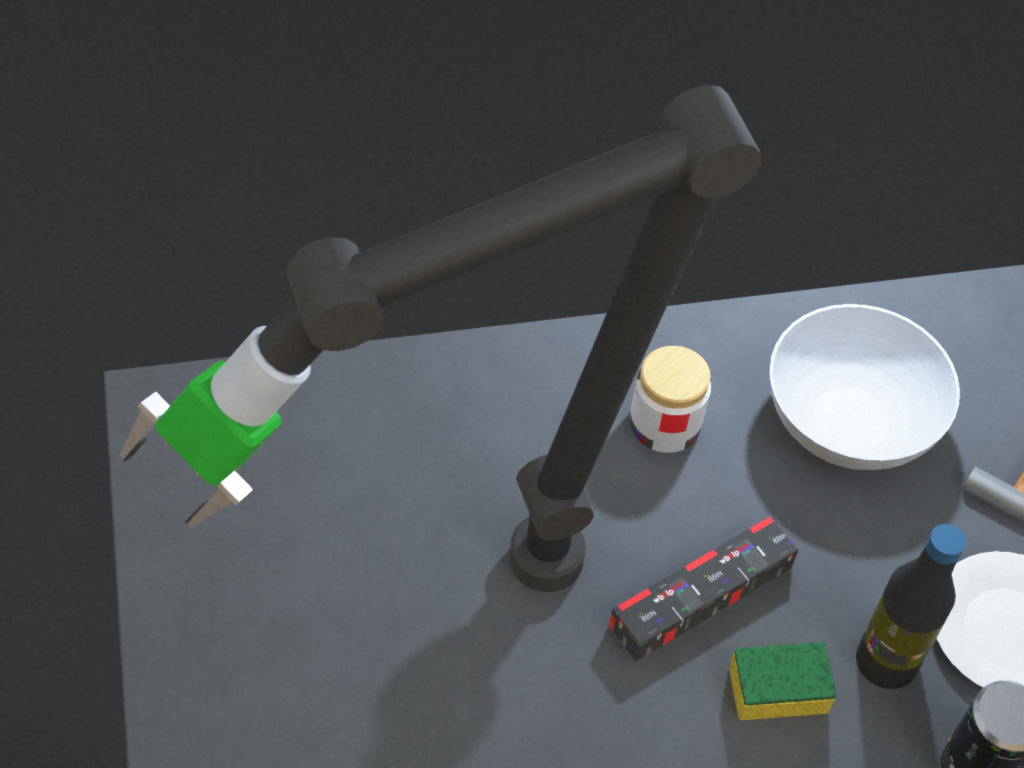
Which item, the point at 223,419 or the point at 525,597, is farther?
the point at 525,597

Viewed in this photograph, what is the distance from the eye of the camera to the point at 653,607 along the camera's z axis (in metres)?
1.651

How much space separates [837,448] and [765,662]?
0.281 meters

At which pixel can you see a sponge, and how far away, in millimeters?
(782, 681), 1610 millimeters

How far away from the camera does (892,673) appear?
1.628m

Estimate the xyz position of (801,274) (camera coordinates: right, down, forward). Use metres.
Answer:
(0.507, -0.192, 3.073)

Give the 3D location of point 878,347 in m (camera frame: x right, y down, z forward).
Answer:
(0.385, -0.038, 1.844)

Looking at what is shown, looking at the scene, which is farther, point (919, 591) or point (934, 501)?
point (934, 501)

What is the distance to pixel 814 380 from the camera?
6.048 ft

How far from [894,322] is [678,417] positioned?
267 mm

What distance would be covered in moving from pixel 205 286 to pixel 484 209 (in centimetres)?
182.5

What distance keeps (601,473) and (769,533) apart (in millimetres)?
183

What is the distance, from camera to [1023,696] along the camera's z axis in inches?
59.91

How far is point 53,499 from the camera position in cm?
274.1

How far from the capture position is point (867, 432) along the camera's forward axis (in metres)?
1.815

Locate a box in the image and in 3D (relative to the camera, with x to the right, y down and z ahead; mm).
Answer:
(702, 588), at (181, 194, 1665)

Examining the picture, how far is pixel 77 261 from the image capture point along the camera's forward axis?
301.2 centimetres

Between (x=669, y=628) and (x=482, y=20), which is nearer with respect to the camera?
(x=669, y=628)

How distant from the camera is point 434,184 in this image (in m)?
3.151
